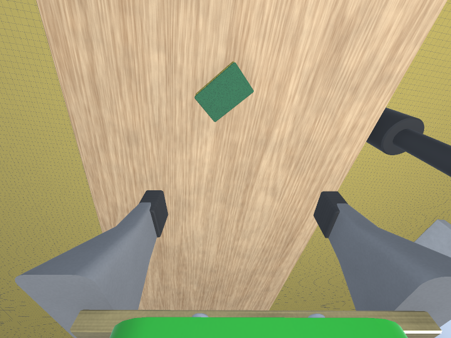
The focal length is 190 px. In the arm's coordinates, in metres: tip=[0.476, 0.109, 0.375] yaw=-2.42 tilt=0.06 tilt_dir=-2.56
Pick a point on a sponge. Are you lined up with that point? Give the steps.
Sponge: at (223, 92)
Where the gripper would land: (222, 99)
Offset right in the image ~ 0.003 m
Offset up in the image ~ 0.014 m
Image right, in the arm's axes = (cos(yaw), sin(yaw)) = (cos(-2.42), sin(-2.42)) = (-0.751, -0.661)
Image up, in the arm's axes = (-sin(yaw), cos(yaw)) = (0.661, -0.751)
Move = offset right * image right + offset up * image up = 0.003 * (-0.751, -0.661) + 0.014 * (0.661, -0.751) = (0.007, -0.012) m
Goal = tip + move = (0.476, 0.109) + (0.007, -0.012) = (0.483, 0.097) m
Length of the move = sqrt(0.007**2 + (-0.012)**2) = 0.014 m
Lined up (within 0.02 m)? 0.014 < 0.02, so yes
